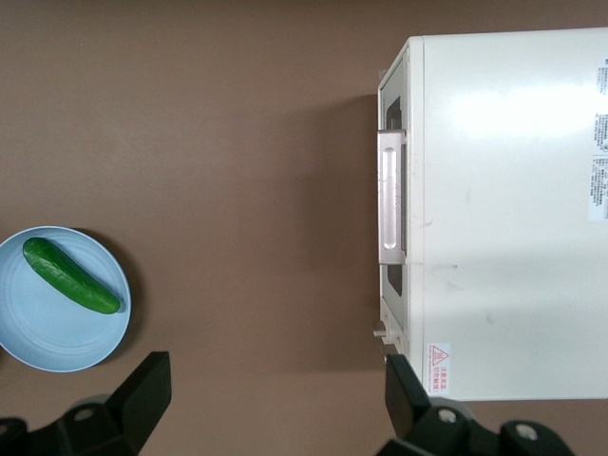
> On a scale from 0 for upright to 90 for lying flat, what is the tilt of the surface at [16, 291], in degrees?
around 73 degrees
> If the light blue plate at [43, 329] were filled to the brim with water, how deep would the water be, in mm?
around 21 millimetres
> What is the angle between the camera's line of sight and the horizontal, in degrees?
around 85 degrees
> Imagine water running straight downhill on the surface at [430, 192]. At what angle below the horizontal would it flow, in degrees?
around 3 degrees
